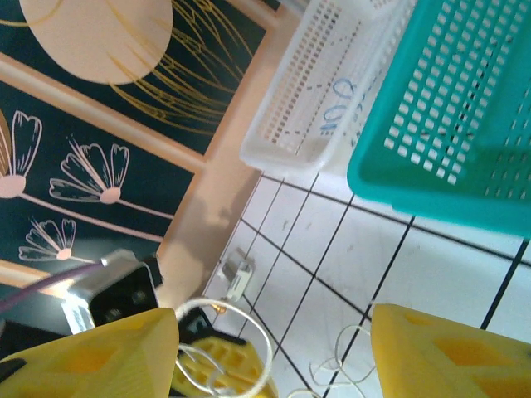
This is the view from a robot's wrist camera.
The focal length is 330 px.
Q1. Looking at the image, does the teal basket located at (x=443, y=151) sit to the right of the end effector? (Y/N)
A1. Y

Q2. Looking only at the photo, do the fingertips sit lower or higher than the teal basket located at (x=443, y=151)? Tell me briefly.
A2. The fingertips are lower in the photo.

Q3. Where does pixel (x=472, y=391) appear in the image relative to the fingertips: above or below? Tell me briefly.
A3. Pixel (x=472, y=391) appears below the fingertips in the image.

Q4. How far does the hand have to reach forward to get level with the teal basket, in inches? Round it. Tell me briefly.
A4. Roughly 8 in ahead of the tips.

